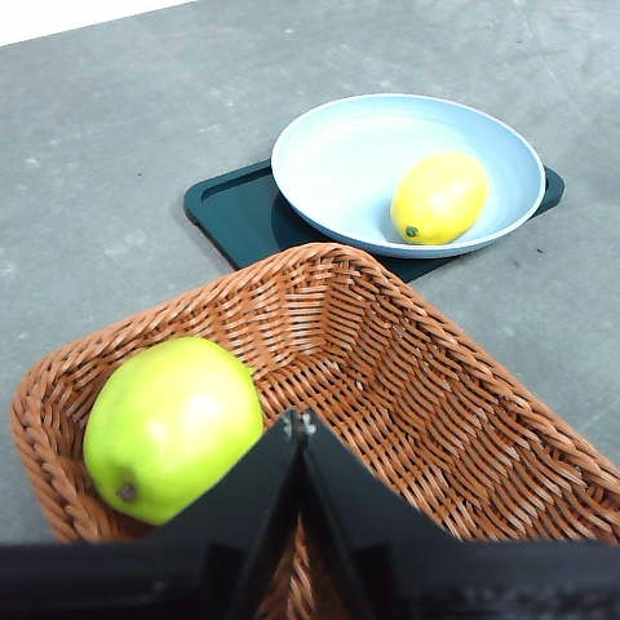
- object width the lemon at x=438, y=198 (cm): 7.4
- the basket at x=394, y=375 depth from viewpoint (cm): 31.1
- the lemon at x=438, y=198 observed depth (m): 0.387
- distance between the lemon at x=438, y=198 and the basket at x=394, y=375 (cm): 13.9
